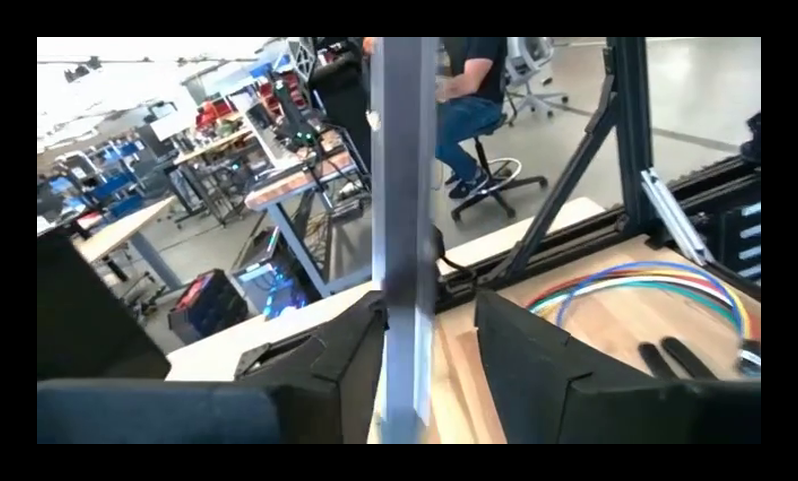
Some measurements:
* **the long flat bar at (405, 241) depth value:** 0.1 m.
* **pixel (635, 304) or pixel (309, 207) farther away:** Pixel (309, 207).
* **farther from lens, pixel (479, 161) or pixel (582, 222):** Pixel (479, 161).
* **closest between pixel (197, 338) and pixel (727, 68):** Pixel (197, 338).
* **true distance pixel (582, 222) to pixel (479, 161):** 2.1 m.
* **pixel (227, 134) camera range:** 4.5 m.
